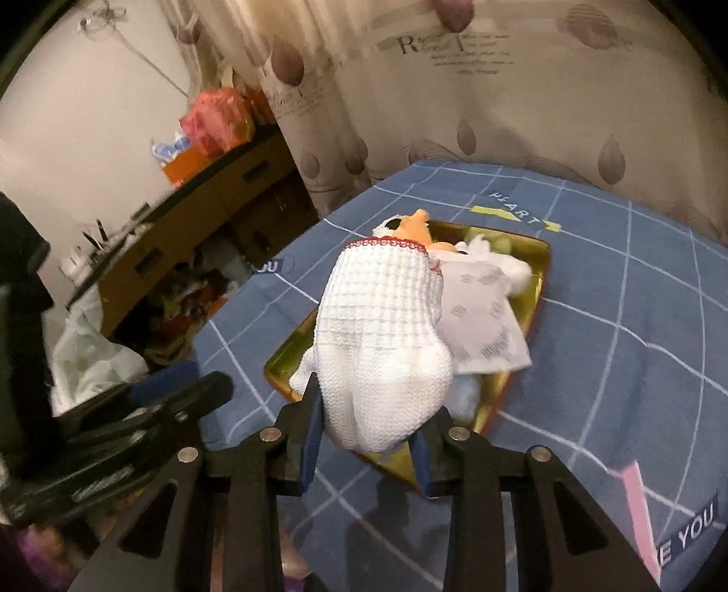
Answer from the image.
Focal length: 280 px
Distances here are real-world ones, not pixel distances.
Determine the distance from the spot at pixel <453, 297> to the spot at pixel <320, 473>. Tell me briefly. Estimated: 17 centimetres.
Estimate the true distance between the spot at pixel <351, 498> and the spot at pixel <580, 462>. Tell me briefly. Roughly 17 centimetres in a straight line.
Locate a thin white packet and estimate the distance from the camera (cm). <482, 318>, 17 centimetres
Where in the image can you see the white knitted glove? <387, 337>
